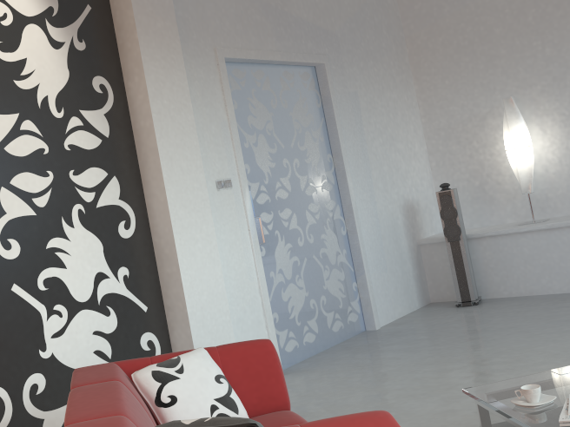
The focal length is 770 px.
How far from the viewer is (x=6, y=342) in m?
4.09

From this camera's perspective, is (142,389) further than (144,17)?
No

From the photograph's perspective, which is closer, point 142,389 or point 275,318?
point 142,389

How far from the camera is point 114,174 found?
4850 millimetres

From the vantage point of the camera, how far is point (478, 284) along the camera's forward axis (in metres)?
7.73

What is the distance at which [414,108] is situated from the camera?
8.42m

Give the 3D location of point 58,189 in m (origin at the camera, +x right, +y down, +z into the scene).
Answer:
(-1.34, -0.14, 4.49)

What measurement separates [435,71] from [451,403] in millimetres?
4682

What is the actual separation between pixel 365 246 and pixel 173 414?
4.22m

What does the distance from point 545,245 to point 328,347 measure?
2.29 meters

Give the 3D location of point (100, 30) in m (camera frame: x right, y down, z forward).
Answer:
(-1.20, -1.19, 4.91)

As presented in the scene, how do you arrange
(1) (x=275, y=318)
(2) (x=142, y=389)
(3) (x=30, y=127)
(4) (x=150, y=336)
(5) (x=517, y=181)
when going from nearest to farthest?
1. (2) (x=142, y=389)
2. (3) (x=30, y=127)
3. (4) (x=150, y=336)
4. (1) (x=275, y=318)
5. (5) (x=517, y=181)

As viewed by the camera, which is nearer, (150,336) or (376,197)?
(150,336)

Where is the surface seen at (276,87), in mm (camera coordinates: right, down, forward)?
(-71, -1085, 6571)

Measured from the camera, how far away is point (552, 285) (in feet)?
24.0

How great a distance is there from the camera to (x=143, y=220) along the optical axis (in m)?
5.00

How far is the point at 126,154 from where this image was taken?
496 cm

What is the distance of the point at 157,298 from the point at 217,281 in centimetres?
43

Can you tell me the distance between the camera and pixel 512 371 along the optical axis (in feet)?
16.2

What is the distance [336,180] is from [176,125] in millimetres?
2377

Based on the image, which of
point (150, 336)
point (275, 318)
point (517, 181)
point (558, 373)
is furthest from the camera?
point (517, 181)

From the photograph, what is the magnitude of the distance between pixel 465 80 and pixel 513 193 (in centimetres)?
127

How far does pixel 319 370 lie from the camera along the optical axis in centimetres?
589
